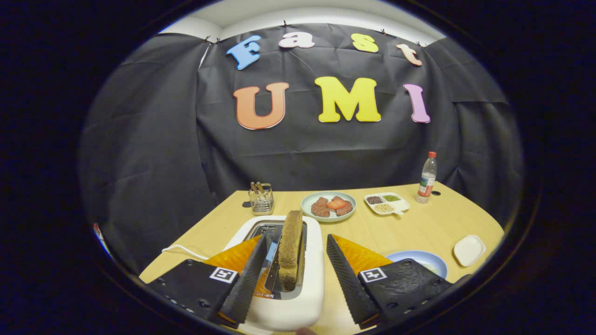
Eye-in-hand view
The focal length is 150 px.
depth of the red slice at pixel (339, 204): 52.8 centimeters
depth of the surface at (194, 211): 67.7 centimeters
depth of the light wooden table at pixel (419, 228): 32.1 centimeters
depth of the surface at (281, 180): 83.3 centimeters
